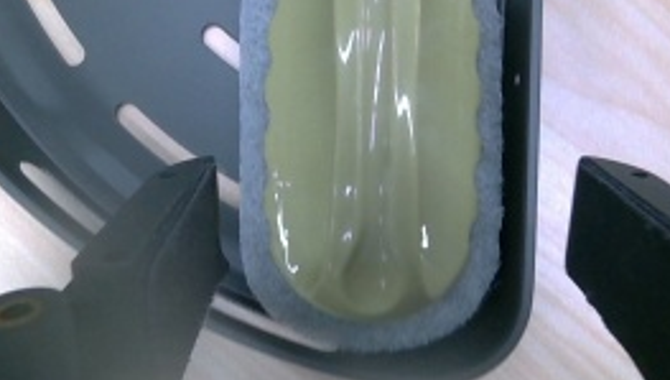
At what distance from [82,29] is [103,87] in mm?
22

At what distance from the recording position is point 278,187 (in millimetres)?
152

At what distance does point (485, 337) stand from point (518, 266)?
2.3 cm

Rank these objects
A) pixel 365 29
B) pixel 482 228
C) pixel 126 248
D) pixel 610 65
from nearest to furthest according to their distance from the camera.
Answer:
1. pixel 126 248
2. pixel 365 29
3. pixel 482 228
4. pixel 610 65

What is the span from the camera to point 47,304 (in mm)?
67

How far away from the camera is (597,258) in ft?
0.31

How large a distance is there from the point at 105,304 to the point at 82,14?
159 millimetres

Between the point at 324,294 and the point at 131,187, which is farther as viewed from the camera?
the point at 131,187

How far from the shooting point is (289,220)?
0.15 m

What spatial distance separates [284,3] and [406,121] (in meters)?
0.04

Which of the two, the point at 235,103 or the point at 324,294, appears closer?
the point at 324,294

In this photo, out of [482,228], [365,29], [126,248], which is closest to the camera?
[126,248]

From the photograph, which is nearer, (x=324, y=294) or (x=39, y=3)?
(x=324, y=294)

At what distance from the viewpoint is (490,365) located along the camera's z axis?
15.1 cm

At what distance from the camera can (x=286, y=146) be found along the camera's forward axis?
5.87 inches

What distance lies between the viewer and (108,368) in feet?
0.23

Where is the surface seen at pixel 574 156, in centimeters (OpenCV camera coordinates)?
(8.3, -1.2, 19.0)

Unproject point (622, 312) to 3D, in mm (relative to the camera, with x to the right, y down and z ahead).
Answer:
(45, 19, 87)

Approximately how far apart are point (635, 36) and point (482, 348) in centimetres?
12.0

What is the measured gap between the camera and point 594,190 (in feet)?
0.31

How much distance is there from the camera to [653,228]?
78mm

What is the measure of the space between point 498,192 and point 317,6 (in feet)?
0.24

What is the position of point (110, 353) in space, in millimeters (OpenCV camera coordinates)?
(-28, 20, 70)
